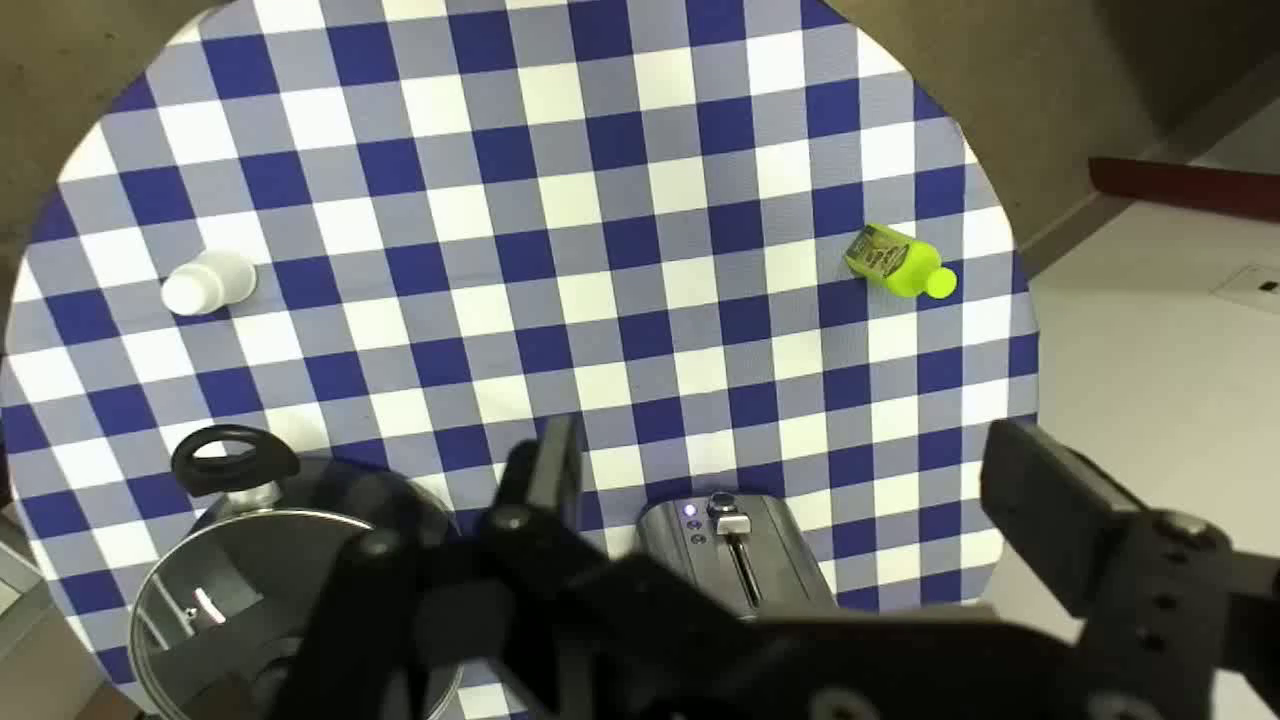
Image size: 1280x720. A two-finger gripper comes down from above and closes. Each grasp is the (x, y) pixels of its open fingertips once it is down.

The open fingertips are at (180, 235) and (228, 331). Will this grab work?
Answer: Yes

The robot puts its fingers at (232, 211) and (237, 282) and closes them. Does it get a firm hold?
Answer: No

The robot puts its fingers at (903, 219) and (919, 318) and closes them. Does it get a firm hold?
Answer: Yes

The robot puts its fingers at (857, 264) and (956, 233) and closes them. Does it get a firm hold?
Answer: No

